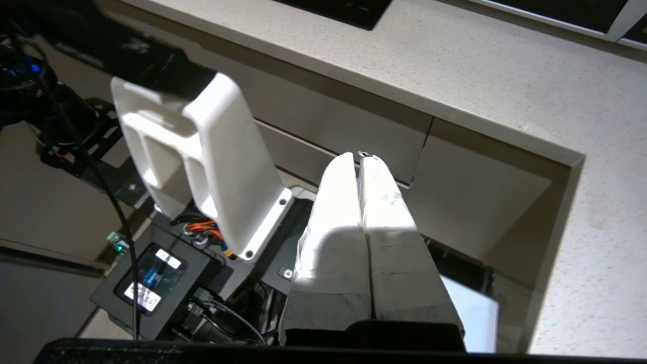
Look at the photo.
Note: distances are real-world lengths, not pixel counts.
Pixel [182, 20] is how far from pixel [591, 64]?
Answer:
78.7 centimetres
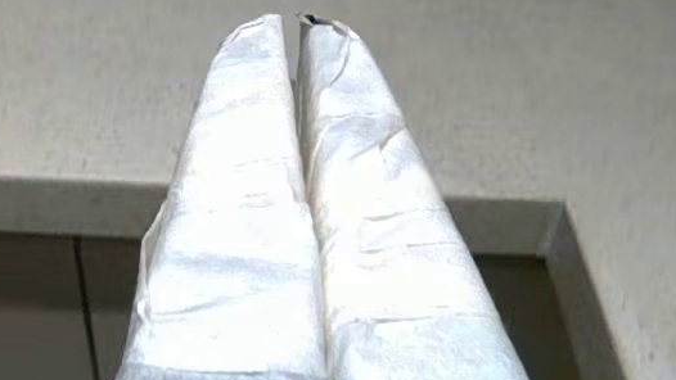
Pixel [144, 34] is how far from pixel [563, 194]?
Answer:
21.8 centimetres
